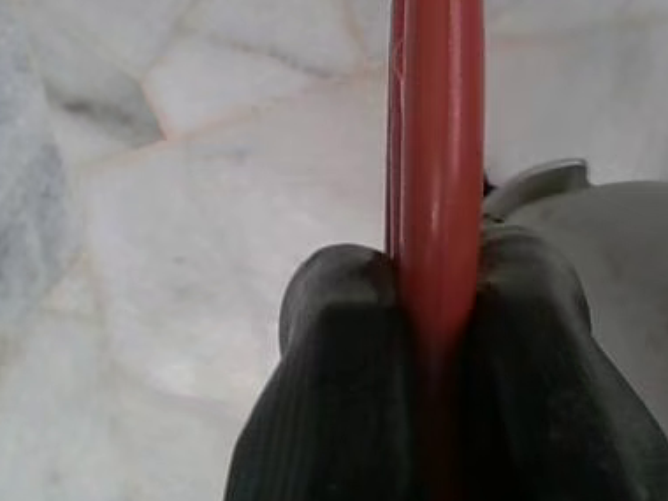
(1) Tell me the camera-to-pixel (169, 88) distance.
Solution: I'd say 65.0 cm.
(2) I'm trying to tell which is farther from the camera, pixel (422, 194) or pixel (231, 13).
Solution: Pixel (231, 13), I'd say.
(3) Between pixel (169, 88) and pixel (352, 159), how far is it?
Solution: That's roughly 18.0 cm.
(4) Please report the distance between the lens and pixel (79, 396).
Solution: The depth is 71.1 cm.
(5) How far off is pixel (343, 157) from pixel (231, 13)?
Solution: Straight line: 16.1 cm.
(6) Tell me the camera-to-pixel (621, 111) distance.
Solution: Estimated at 57.8 cm.
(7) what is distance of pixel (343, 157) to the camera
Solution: It's roughly 62.2 cm from the lens.
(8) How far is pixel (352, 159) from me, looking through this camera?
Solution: Estimated at 62.1 cm.
